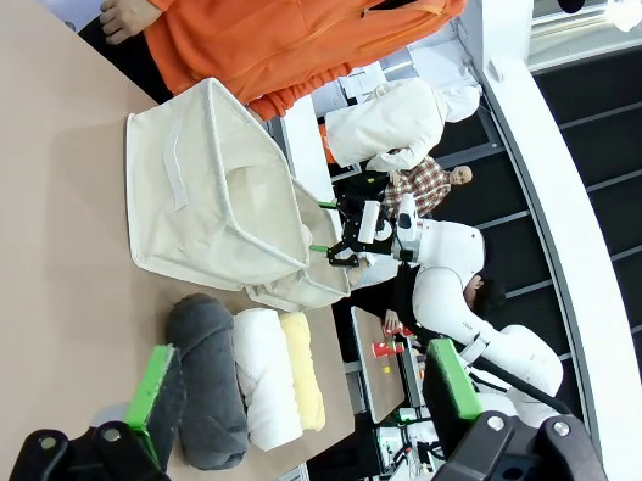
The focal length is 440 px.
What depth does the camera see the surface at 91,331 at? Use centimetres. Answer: 39
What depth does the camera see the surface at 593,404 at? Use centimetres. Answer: 327
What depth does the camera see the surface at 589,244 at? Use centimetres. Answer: 368
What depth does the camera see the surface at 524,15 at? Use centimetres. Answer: 341
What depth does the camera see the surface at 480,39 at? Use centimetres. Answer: 361
